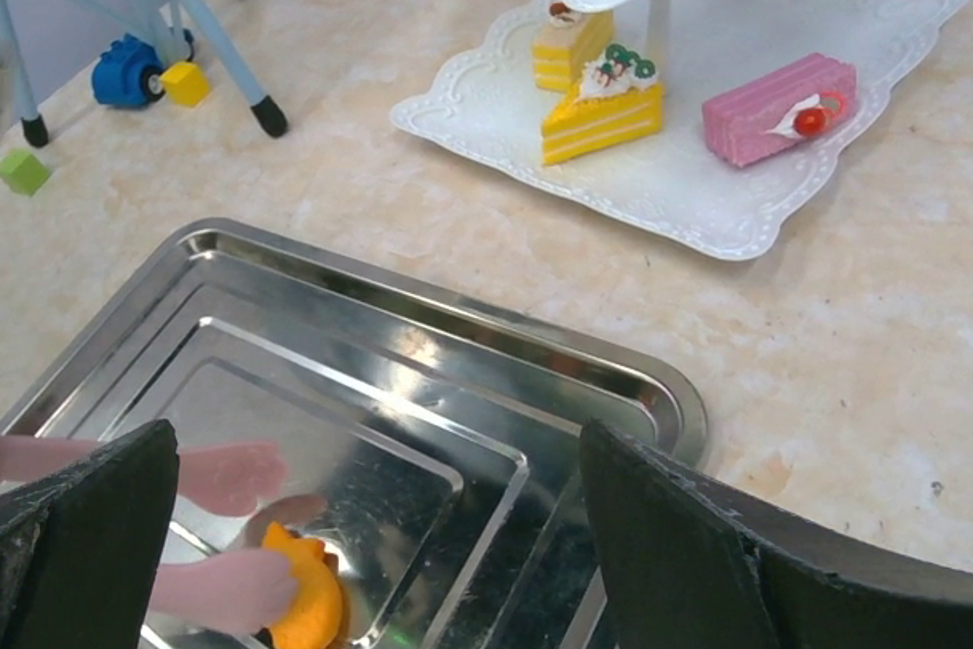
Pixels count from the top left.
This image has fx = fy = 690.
If you stood behind the camera looking the way it points, which hand would be on the side of the orange pastry: left or right? left
Which way must the camera pan, left or right, for the orange pastry to leave the frame without ever passing the middle? right
